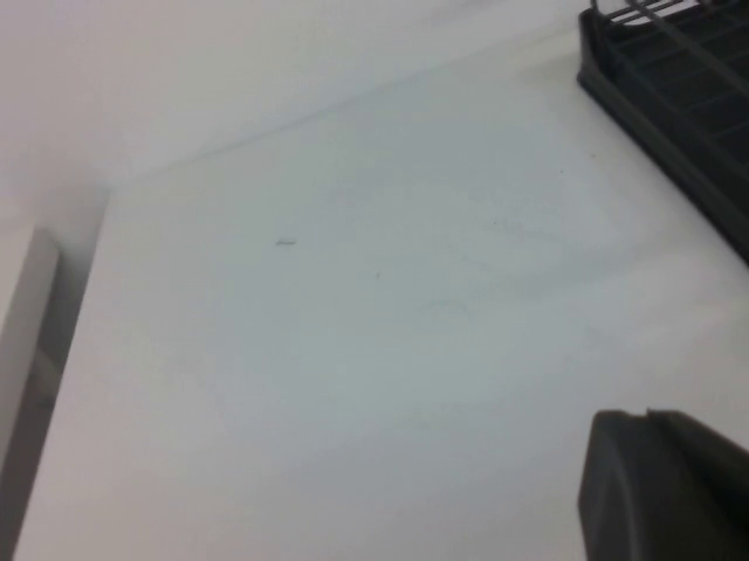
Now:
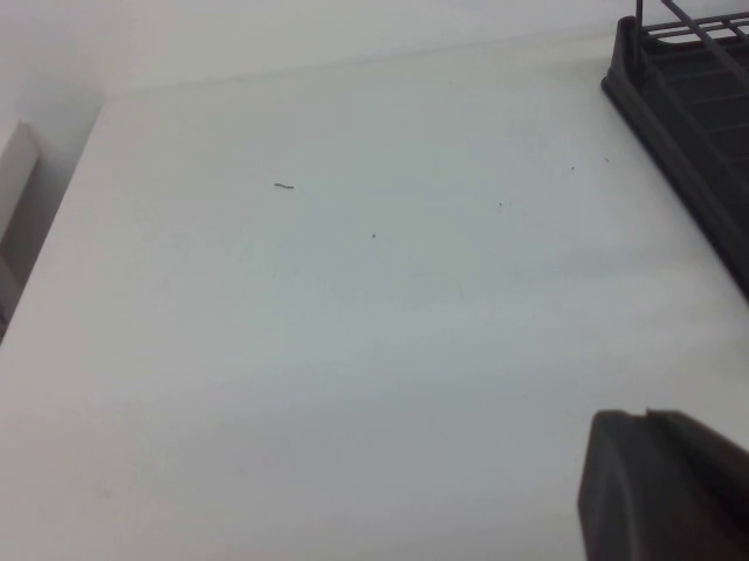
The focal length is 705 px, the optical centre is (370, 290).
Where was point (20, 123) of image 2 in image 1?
[36, 229]
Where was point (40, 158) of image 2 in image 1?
[61, 254]
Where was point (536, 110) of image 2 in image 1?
[517, 119]
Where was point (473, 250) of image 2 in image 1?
[475, 272]
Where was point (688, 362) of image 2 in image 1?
[702, 348]
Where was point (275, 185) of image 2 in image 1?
[277, 243]
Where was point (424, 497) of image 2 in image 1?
[461, 531]
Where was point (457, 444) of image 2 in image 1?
[485, 472]
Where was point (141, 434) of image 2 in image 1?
[185, 513]
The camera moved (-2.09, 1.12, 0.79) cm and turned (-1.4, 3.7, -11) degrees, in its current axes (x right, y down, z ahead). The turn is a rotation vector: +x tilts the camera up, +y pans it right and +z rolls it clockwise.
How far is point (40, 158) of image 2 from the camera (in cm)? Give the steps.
Match in image 1: (61, 254)
Lens distortion: small
Corrected for the turn = (61, 254) rotated by (1.4, -3.7, 11) degrees = (19, 171)
Shift in x = 19 - 40 = -21 px
Pixels from centre = 19 - 370 = -351 px
Depth = (focal length * move right - pixels from centre * move ahead) / shift = (705 * (-2.09) - (-351) * 0.79) / (-21) = (-1473.45 - (-277.29)) / (-21) = -1196.16 / (-21) = 57.0 cm
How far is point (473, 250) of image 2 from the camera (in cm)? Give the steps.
Match in image 1: (475, 272)
Lens distortion: small
Corrected for the turn = (475, 272) rotated by (1.4, -3.7, 11) degrees = (432, 271)
Shift in x = 432 - 473 = -41 px
Pixels from centre = 432 - 370 = 62 px
Depth = (focal length * move right - pixels from centre * move ahead) / shift = (705 * (-2.09) - 62 * 0.79) / (-41) = (-1473.45 - 48.98) / (-41) = -1522.43 / (-41) = 37.1 cm
